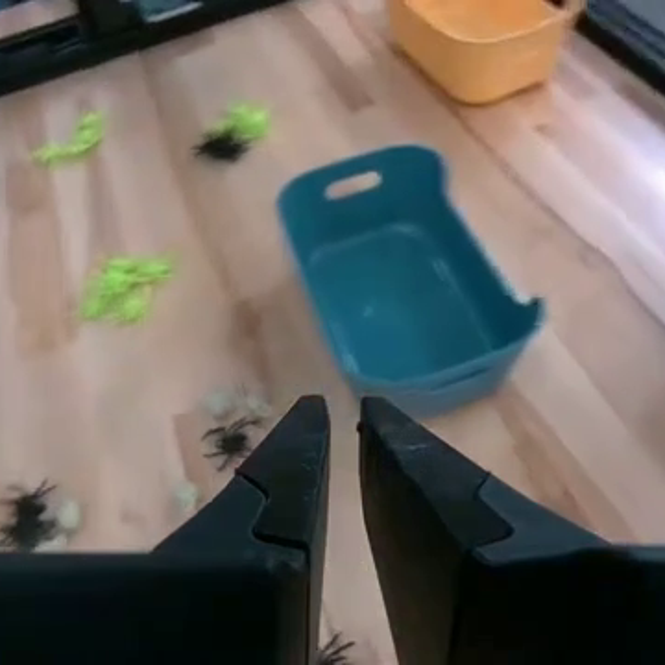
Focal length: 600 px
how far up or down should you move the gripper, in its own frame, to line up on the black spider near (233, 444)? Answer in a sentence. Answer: The up/down move of the end effector in its own frame that lines it up with the black spider near (233, 444) is 117 millimetres down.
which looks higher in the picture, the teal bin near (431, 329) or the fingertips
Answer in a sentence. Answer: The teal bin near (431, 329) is higher in the picture.
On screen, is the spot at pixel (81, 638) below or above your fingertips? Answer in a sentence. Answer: The spot at pixel (81, 638) appears below the fingertips in the camera image.
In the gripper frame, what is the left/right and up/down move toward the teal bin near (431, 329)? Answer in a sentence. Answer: To line the gripper up with the teal bin near (431, 329) in its own frame, it should move 66 millimetres to the right and 67 millimetres down.
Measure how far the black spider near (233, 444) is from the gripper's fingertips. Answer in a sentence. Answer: Distance from the claw tips to the black spider near (233, 444) is estimated at 224 millimetres.
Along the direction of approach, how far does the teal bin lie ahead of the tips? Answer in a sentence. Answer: The gripper's remaining advance to be level with the teal bin is 228 millimetres.
